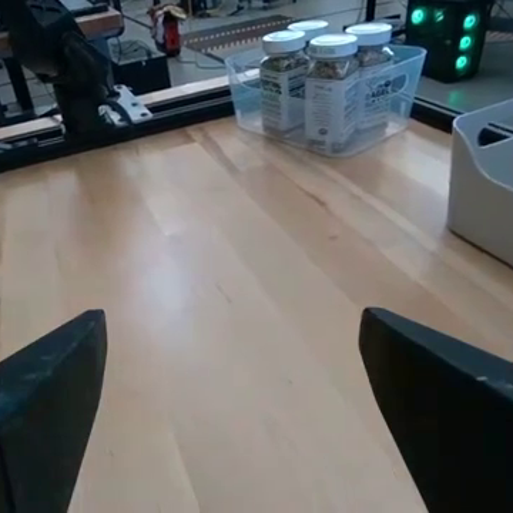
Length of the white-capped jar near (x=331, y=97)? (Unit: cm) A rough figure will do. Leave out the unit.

12

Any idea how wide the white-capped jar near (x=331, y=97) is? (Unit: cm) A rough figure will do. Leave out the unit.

5

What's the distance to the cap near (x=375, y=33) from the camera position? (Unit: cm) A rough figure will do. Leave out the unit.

45

